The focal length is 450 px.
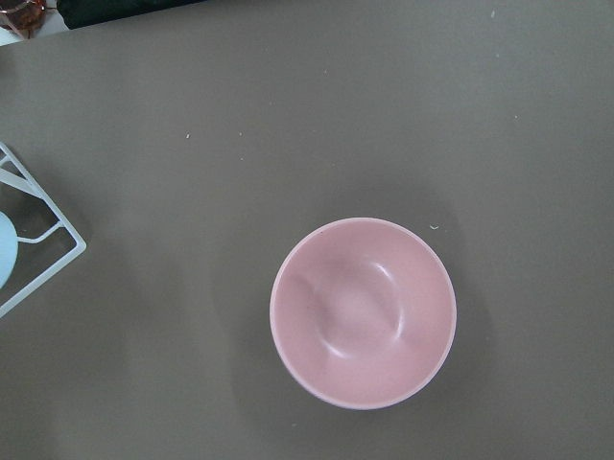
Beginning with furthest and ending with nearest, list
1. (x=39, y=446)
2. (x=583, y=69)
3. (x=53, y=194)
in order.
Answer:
1. (x=583, y=69)
2. (x=53, y=194)
3. (x=39, y=446)

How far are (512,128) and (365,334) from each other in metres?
0.210

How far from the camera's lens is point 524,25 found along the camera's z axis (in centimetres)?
38.5

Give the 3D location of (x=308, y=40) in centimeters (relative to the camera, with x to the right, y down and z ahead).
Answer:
(0.1, -16.3, 37.8)

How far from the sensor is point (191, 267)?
0.346 m

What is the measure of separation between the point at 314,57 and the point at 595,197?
10.21 inches

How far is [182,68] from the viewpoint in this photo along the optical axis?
372mm

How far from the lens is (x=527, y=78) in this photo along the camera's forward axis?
0.377m

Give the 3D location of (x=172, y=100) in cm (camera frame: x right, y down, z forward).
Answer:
(-11.1, -10.9, 36.7)

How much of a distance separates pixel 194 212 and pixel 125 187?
59 mm

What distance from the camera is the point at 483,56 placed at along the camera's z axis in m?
0.379

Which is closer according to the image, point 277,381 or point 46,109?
point 277,381

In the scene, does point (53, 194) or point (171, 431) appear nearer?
point (171, 431)

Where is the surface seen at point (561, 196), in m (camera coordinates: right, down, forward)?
(0.207, -0.029, 0.363)

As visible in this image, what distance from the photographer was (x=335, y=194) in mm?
358

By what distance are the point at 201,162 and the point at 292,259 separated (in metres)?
0.111

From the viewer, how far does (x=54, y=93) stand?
1.201ft

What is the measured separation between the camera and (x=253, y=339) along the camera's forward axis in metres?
0.339

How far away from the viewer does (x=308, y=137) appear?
36.4cm

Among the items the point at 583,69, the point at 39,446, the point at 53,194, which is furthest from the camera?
the point at 583,69

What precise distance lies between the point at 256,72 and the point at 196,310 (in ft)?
0.659

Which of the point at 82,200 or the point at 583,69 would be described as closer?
the point at 82,200

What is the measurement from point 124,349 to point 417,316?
22.1 centimetres
